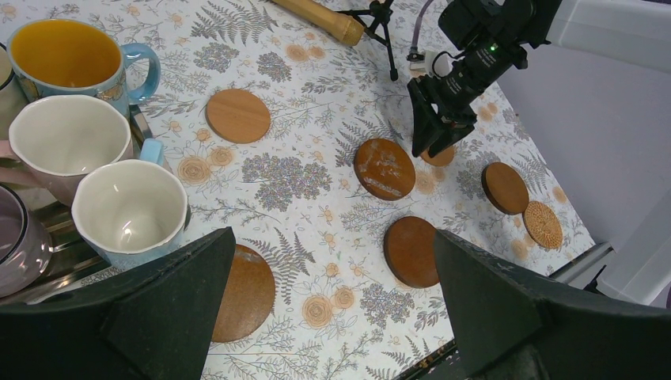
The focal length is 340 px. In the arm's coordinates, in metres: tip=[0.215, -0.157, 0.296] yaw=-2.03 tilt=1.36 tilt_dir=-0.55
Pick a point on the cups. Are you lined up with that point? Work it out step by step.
Cups: pixel (130, 210)
Where the gripper would land if it went straight down: (235, 314)
Gap right in the image ≈ -0.118 m
Gap up in the image ≈ 0.079 m
Image right, in the arm's axes = (cos(yaw), sin(yaw)) = (cos(-2.03), sin(-2.03)) = (-0.443, -0.896)
Image up, in the arm's axes = (-sin(yaw), cos(yaw)) = (0.896, -0.443)
Move = gap right × image right + gap up × image up = -0.118 × (-0.443, -0.896) + 0.079 × (0.896, -0.443) = (0.123, 0.071) m
Goal = tip + move = (0.215, -0.157) + (0.123, 0.071) = (0.338, -0.086) m
Distance to move = √(0.123² + 0.071²) = 0.142 m
Lined up (within 0.02 m)? 0.142 ≥ 0.02, so no
